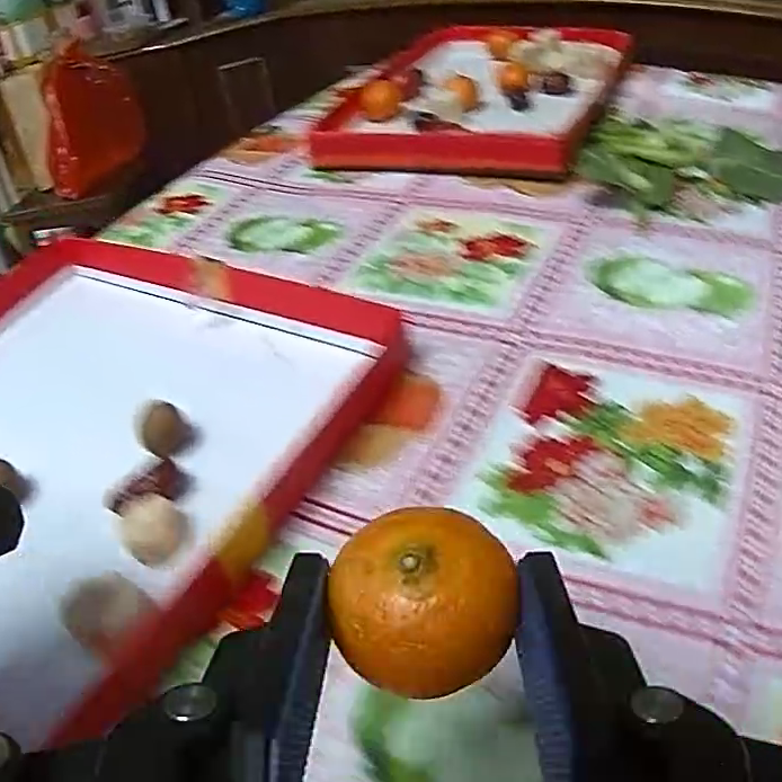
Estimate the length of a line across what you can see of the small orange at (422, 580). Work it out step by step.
Physical span ≈ 3.1 cm
Edge pixels: (422, 507), (422, 698)
Span in the image = 698 - 507 = 191 px
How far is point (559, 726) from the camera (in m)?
0.075
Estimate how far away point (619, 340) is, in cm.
30.9
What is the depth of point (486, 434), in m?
0.278
